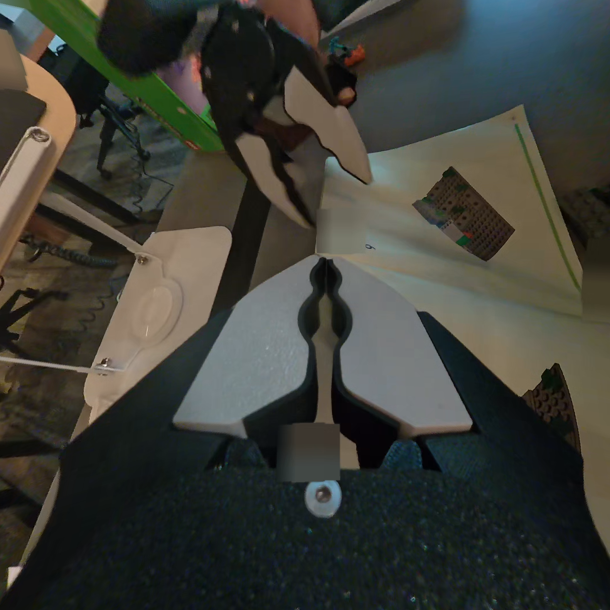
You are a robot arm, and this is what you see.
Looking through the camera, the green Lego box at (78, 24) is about 0.303 meters away.
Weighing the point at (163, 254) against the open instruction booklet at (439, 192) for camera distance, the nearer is the open instruction booklet at (439, 192).
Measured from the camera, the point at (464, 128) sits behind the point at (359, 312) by 0.169 meters.
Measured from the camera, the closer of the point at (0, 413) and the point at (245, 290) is the point at (245, 290).
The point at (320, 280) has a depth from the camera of 0.116 meters.
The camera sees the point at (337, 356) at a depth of 0.081 meters.
